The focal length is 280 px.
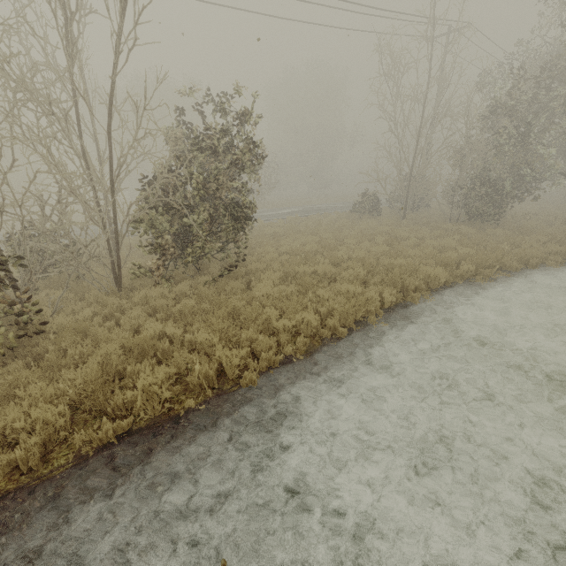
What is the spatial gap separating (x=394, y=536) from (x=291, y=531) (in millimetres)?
1108

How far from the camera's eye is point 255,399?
466cm

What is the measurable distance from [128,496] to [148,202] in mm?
7250

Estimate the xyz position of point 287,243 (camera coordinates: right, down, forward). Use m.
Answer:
(0.23, -1.90, 13.67)

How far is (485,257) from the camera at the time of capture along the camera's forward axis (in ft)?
31.2

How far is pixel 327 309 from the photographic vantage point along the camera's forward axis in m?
7.03

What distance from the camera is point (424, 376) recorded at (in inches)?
207

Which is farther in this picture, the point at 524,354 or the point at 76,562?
the point at 524,354

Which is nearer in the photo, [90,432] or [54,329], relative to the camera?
[90,432]

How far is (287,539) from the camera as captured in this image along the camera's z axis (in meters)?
2.99

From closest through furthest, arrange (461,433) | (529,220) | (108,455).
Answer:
(108,455)
(461,433)
(529,220)

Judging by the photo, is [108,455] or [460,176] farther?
[460,176]

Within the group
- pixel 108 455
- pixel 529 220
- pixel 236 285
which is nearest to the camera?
pixel 108 455

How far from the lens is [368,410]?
451cm

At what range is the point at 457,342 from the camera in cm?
620

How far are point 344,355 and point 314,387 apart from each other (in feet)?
3.70

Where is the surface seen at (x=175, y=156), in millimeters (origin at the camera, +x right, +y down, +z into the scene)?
(-2997, -3540, 7895)

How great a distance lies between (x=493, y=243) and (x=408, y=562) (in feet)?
40.9

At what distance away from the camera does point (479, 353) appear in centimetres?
589

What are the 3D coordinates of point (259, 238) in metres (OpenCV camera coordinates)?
(-1.19, -2.26, 14.33)

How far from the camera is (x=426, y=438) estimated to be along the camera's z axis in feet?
13.4

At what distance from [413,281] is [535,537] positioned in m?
5.97

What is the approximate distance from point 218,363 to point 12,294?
7.55 m
